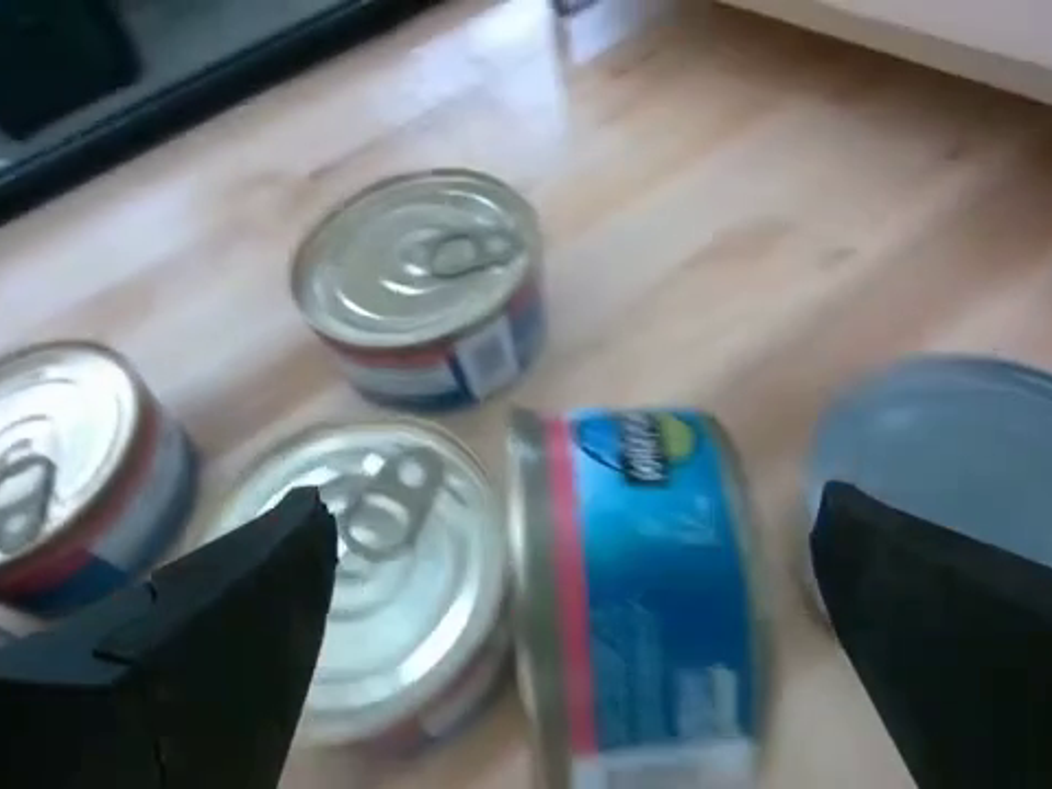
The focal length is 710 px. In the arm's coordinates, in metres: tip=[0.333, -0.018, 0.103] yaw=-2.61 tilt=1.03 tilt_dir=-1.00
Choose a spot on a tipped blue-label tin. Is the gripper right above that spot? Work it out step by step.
Tipped blue-label tin: pixel (645, 575)
Going straight down, the gripper lands at: (574, 600)
Gap right in the picture ~ 0.013 m
Gap up in the picture ~ 0.004 m
Picture right, in the arm's axes = (cos(yaw), sin(yaw)) = (cos(-2.61), sin(-2.61)) = (-0.862, -0.507)
Picture up, in the arm's axes = (-sin(yaw), cos(yaw)) = (0.507, -0.862)
Move = gap right * picture right + gap up * picture up = 0.013 * (-0.862, -0.507) + 0.004 * (0.507, -0.862) = (-0.009, -0.010) m
New position = tip + move = (0.333, -0.018) + (-0.009, -0.010) = (0.324, -0.028) m
Distance to move = sqrt((-0.009)**2 + (-0.010)**2) = 0.013 m
Lined up (within 0.02 m)? 0.013 < 0.02, so yes
